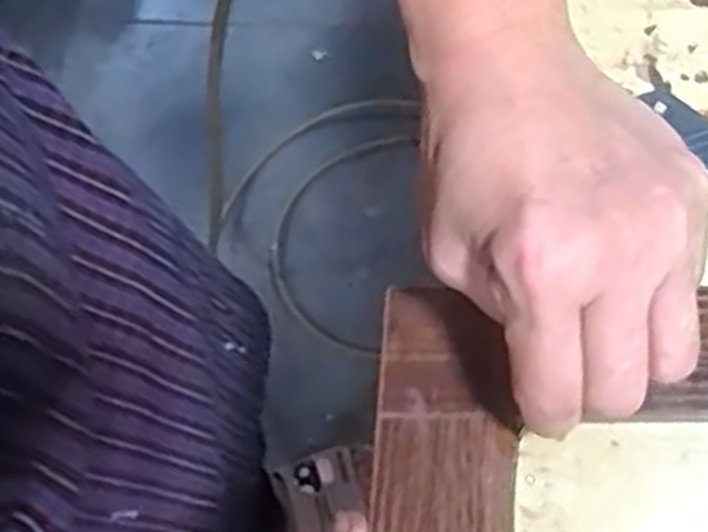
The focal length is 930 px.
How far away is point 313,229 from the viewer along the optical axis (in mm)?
1387

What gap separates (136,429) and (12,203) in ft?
0.75

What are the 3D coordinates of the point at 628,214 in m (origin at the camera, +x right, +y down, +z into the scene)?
(0.075, -0.014, 0.247)

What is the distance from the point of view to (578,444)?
31.7 cm

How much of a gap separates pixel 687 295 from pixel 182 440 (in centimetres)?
42.4

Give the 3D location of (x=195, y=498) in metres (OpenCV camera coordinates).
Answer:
(-0.095, 0.145, 0.645)

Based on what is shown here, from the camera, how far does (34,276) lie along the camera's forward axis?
15.16 inches

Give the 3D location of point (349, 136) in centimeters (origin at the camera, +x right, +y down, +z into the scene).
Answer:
(-0.3, -19.6, 141.1)

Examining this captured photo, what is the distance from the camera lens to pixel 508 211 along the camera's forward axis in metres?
0.25

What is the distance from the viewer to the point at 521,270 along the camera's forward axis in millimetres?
243

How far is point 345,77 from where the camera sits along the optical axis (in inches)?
56.57

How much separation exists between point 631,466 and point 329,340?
0.98 metres

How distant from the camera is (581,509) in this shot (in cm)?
31.1

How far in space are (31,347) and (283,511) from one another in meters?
0.82

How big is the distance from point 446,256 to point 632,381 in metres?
0.07

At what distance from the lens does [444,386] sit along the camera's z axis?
0.32 meters

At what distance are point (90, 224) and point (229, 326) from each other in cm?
20.9

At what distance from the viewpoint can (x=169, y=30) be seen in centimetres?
156.3
